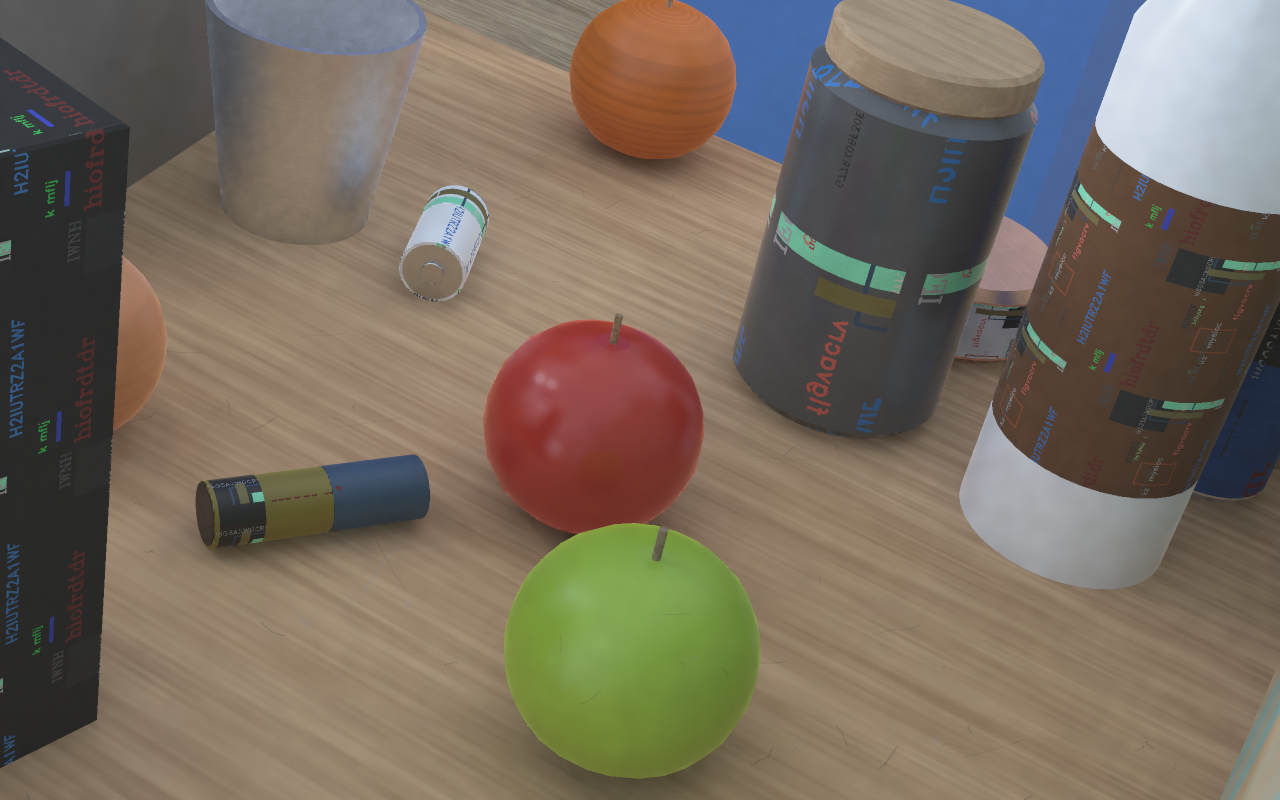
the jar at pixel (886, 213) depth (from camera) (m) ... 0.636
the battery at pixel (444, 243) vs the surface at (347, 788) nearer ... surface at (347, 788)
camera range to the surface at (826, 558) (m) ... 0.628
the cup at pixel (307, 109) distance from viewpoint (m) ... 0.687
